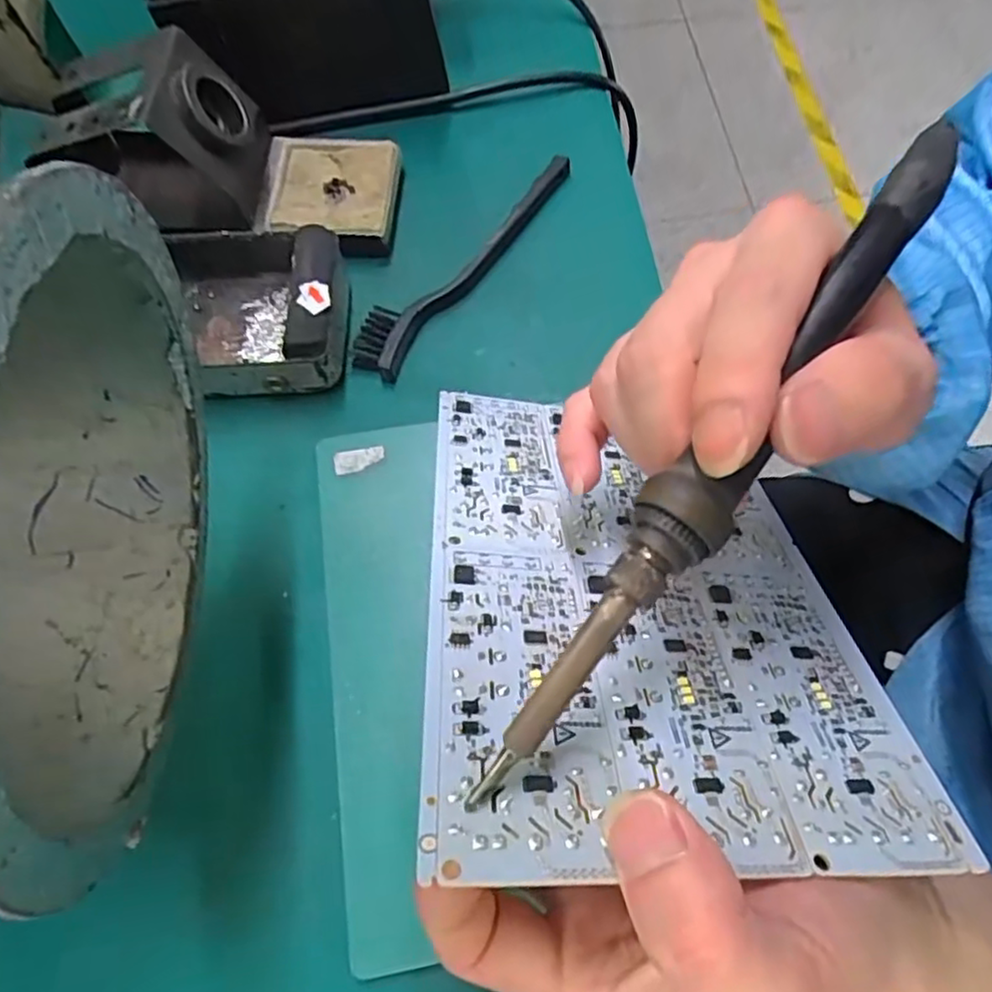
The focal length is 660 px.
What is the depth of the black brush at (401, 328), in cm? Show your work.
Opposite edges: (556, 155), (370, 372)
Real size across the line of sight ≈ 15.0 cm
Size in pixels = √((556 - 370)² + (372 - 155)²) = 286 px
Distance from the camera = focal length × real size / size in pixels = 660 × 15.0 / 286 = 34.6 cm
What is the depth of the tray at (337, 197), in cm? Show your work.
Opposite edges: (263, 199), (399, 199)
Real size across the line of sight ≈ 7.4 cm
Size in pixels = 399 - 263 = 136 px
Distance from the camera = focal length × real size / size in pixels = 660 × 7.4 / 136 = 35.9 cm
